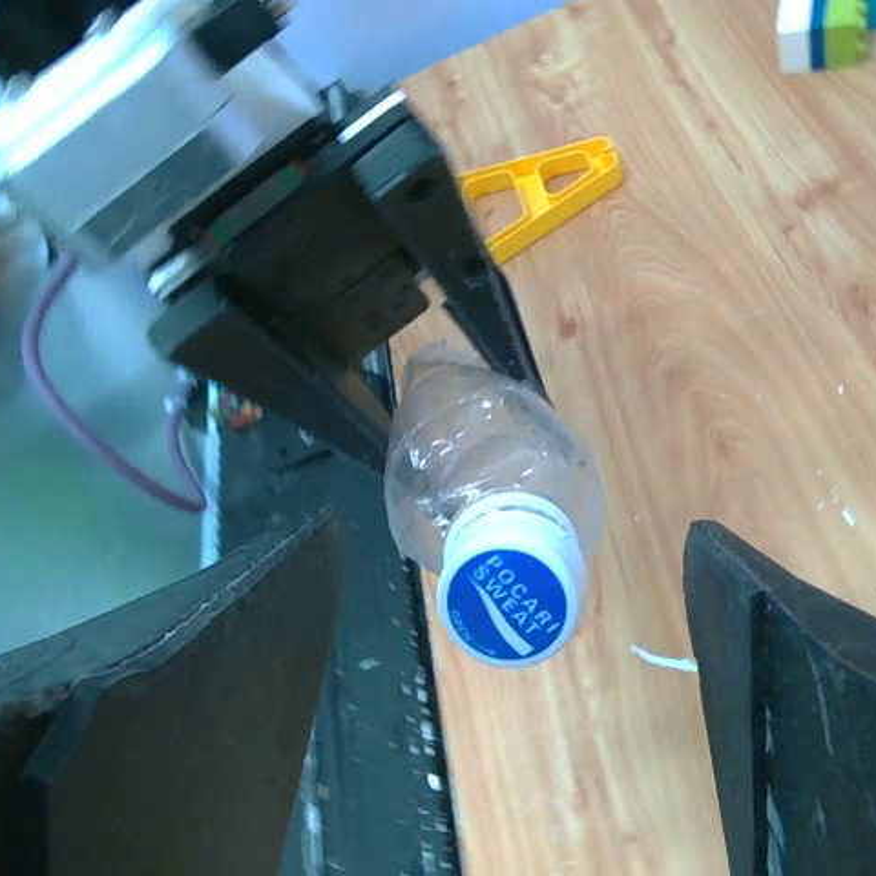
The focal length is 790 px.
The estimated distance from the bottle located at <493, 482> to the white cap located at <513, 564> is 0.039 m.
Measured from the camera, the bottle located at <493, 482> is 0.192 m away.
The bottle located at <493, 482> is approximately 0.058 m in width.
